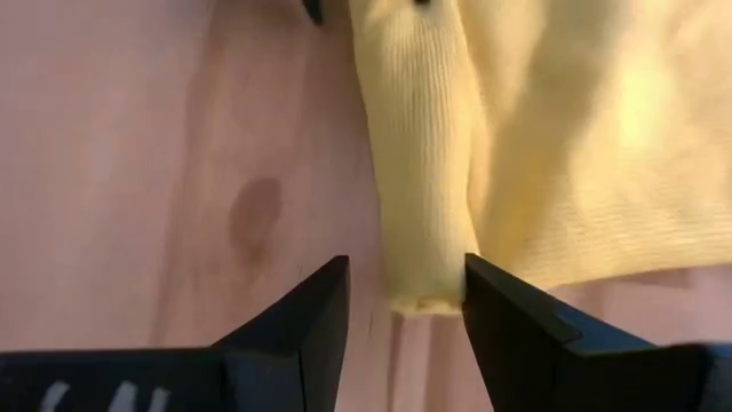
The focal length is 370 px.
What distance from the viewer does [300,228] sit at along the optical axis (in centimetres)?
13.1

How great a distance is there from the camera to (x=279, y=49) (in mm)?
144

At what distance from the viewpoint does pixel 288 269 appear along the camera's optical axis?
12.8 centimetres

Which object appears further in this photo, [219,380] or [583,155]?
[583,155]

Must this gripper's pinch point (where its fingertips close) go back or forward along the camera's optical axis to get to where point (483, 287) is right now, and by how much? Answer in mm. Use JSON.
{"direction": "back", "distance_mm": 24}

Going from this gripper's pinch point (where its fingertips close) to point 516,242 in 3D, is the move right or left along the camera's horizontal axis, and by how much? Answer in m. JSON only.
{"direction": "right", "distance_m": 0.036}

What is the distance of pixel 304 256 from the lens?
0.13 m

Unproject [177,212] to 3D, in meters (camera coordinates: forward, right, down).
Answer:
(0.133, -0.070, 0.002)

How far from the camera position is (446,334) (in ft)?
0.40

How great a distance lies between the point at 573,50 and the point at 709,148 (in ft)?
0.19

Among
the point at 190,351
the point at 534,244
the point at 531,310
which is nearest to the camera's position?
the point at 190,351

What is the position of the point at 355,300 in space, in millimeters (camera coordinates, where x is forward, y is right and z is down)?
(126, -5, 31)

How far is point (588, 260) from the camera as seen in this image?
11.6cm

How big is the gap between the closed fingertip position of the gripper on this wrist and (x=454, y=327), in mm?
31

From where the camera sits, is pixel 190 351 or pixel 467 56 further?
pixel 467 56

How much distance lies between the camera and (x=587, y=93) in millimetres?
126

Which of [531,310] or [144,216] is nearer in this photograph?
[531,310]

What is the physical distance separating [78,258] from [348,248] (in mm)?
96

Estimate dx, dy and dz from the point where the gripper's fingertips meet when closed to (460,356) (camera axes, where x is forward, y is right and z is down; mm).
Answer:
(13, 19, 31)

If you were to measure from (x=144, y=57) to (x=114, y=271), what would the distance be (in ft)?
0.27

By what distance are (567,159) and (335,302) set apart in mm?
90

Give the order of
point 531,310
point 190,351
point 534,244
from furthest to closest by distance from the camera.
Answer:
point 534,244 → point 531,310 → point 190,351

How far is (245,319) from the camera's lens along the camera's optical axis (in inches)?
4.95

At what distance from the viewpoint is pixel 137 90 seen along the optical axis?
0.466ft

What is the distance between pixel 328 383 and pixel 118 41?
15.4cm

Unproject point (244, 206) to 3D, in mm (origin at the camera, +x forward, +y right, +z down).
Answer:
(133, -45, 0)

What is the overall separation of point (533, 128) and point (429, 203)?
52 mm
